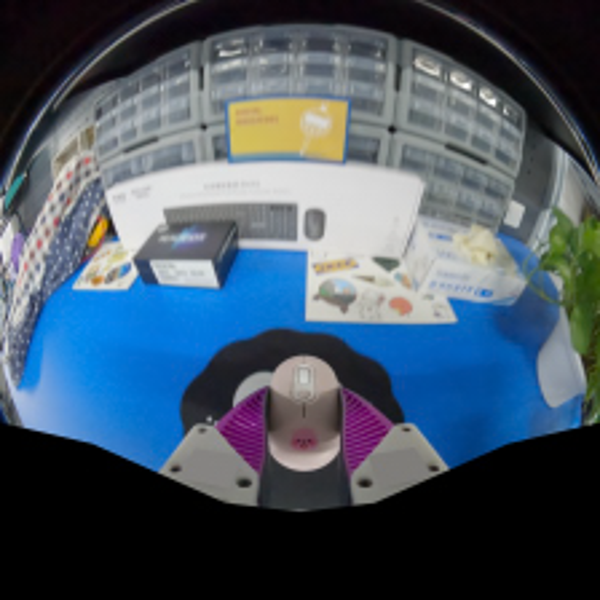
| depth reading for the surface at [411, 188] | 271 mm |
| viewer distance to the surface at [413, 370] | 231 mm |
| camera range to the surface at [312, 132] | 230 mm |
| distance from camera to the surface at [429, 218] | 331 mm |
